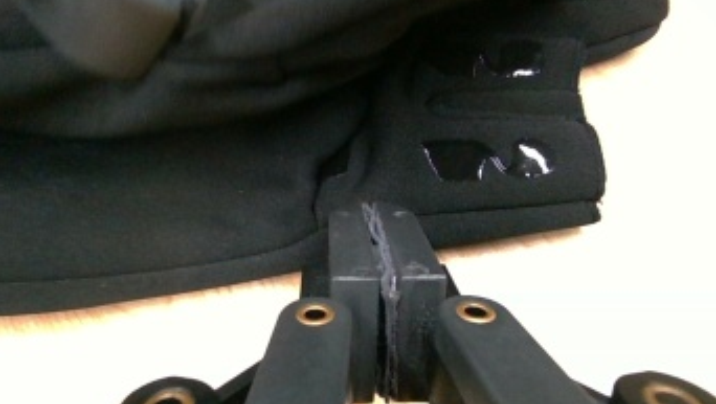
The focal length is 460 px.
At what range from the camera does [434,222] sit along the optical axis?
0.12m

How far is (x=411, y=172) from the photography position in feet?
0.40

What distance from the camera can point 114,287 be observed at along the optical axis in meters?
0.12

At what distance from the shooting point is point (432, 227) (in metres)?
0.12

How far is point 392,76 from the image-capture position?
0.461ft

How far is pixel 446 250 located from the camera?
0.12 m

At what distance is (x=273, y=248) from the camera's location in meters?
0.11

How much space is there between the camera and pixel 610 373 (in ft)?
0.34

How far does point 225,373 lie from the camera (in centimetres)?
9.9
